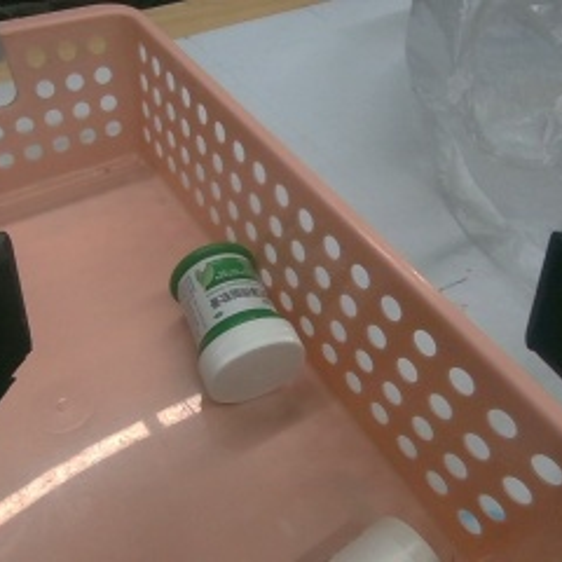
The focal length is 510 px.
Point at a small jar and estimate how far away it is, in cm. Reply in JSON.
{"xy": [251, 350], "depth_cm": 18.2}
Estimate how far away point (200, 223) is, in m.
0.266
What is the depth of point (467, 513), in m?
0.166
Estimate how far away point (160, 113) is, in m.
0.258
